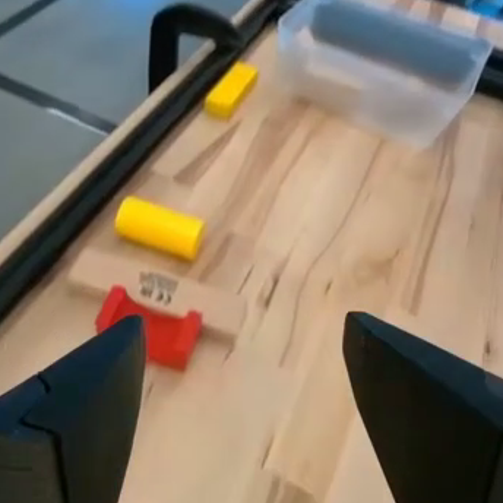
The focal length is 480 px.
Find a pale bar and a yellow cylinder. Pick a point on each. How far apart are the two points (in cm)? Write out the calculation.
Pale bar: pixel (154, 290), depth ≈ 32.0 cm
Yellow cylinder: pixel (158, 228), depth ≈ 34.1 cm
Difference across the image ≈ 4.2 cm
Depth difference = 34.1 - 32.0 = 2.1 cm
Distance = sqrt(difference across the image^2 + depth difference^2) = sqrt(4.2^2 + 2.1^2) = 4.7 cm
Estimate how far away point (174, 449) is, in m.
0.28
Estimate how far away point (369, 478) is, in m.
0.27
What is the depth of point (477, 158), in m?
0.46
